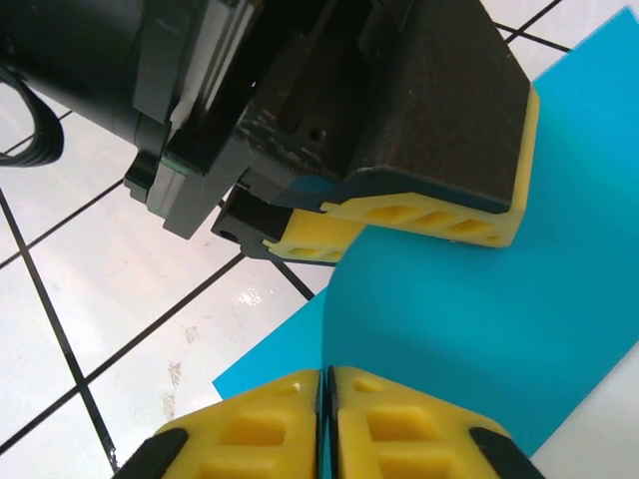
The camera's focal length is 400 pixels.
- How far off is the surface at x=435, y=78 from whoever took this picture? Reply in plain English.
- The depth is 2.9 inches.
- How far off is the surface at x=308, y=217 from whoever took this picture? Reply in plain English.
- The depth is 4.5 inches.
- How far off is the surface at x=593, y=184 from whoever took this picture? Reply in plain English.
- The depth is 4.7 inches.
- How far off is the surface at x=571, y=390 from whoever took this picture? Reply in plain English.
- The depth is 5.0 inches.
